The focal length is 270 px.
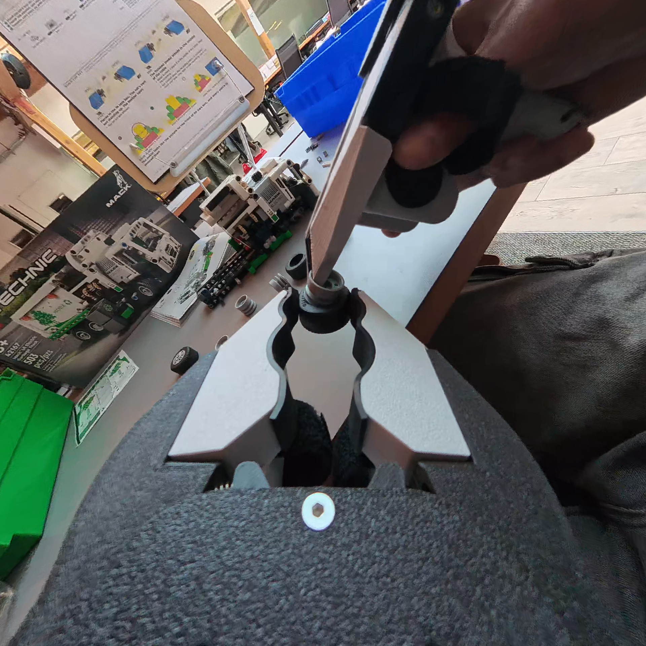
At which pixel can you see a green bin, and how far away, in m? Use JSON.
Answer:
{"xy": [24, 454], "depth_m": 0.326}

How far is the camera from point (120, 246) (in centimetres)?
48.5

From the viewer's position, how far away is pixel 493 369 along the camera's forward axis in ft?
0.845

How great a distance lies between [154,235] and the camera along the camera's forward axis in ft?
1.689

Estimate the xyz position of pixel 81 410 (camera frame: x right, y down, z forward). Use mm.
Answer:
(-383, 138, 429)

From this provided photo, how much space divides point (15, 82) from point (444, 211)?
21.625ft

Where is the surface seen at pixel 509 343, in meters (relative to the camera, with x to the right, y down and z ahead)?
(0.173, 0.019, 0.251)

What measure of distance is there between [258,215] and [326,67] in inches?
12.55

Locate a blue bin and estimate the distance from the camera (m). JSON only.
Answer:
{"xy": [325, 87], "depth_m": 0.472}

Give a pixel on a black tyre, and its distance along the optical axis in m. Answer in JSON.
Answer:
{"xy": [323, 323], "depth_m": 0.131}

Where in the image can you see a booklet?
[195,279]

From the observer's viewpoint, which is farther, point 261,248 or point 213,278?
point 213,278

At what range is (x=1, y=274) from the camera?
15.79 inches

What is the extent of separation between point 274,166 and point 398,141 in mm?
271

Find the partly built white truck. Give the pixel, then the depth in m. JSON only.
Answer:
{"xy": [251, 206], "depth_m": 0.316}

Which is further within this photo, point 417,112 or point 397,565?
point 417,112

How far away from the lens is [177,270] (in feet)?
1.808

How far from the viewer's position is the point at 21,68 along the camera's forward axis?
3.729m

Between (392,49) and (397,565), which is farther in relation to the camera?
(392,49)

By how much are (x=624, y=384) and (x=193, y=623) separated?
276 mm

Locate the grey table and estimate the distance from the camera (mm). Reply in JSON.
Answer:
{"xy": [384, 265], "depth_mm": 211}

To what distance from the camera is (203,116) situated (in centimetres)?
54.8

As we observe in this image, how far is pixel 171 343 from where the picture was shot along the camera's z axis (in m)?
0.375
